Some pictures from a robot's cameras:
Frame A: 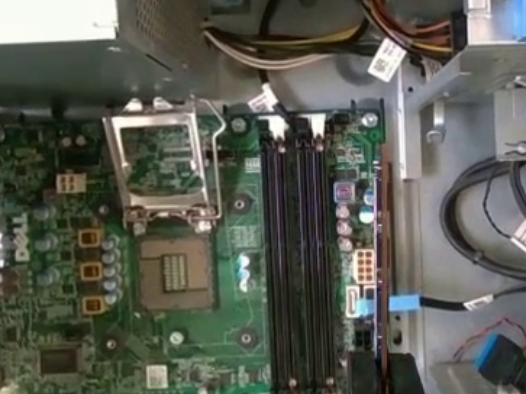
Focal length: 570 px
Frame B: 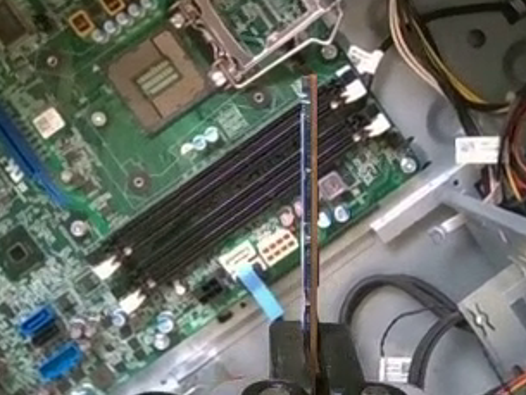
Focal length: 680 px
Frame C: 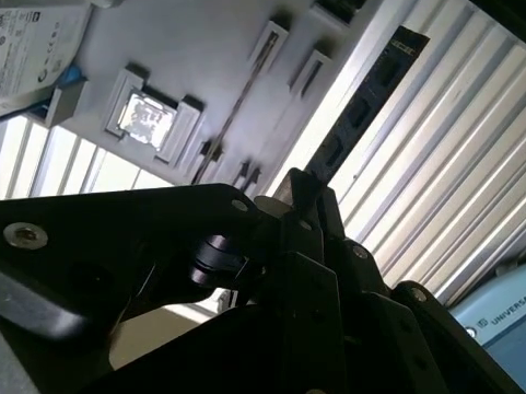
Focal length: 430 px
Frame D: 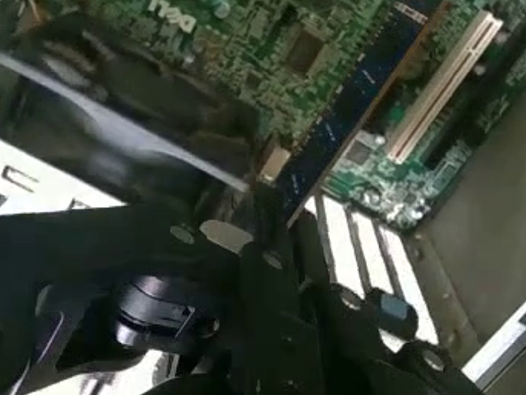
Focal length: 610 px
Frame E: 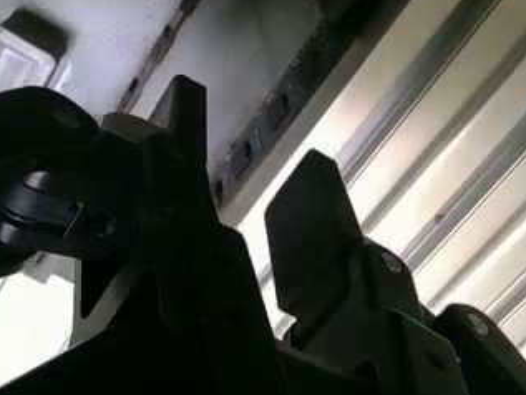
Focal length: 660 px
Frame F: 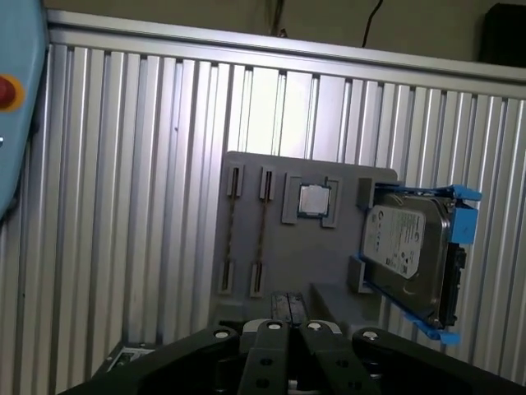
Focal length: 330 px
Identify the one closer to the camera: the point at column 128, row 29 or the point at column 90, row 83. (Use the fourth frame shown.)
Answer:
The point at column 90, row 83.
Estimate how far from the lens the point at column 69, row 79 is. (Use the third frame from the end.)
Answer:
Roughly 19.9 cm.
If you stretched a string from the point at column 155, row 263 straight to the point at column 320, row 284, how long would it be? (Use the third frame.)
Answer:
Roughly 3.6 cm.
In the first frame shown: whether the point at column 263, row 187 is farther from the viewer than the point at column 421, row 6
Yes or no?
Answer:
Yes.
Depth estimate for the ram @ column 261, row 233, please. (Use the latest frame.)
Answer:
Roughly 37.3 cm.
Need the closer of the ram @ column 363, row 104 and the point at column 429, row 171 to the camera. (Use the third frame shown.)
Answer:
The ram @ column 363, row 104.
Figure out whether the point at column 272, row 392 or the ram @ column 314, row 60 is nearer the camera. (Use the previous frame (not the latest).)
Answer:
The point at column 272, row 392.
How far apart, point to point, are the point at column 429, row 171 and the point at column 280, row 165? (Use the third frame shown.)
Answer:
Roughly 12.6 cm.
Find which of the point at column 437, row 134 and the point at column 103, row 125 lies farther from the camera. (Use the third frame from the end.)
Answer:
The point at column 437, row 134.
